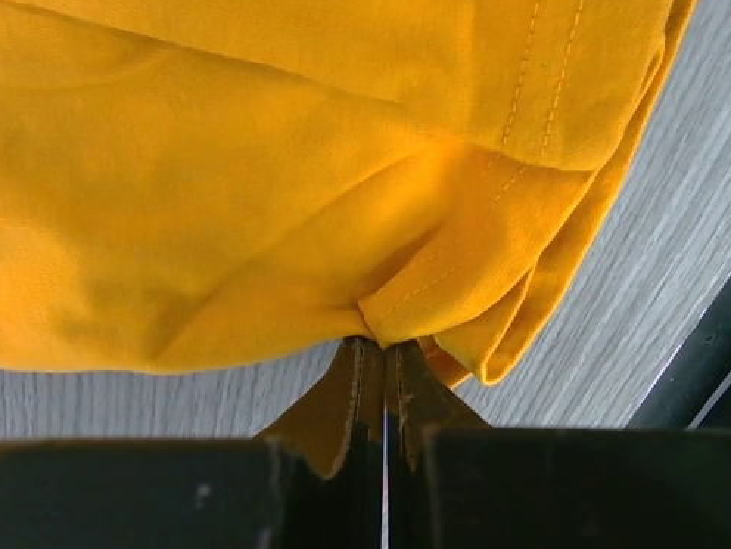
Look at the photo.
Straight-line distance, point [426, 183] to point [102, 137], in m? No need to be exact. 0.07m
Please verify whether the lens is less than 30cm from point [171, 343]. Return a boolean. true
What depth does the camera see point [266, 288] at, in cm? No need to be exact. 13cm
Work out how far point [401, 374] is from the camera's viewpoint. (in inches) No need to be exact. 4in
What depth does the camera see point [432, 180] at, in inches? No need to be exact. 5in
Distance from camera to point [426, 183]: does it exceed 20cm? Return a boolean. false
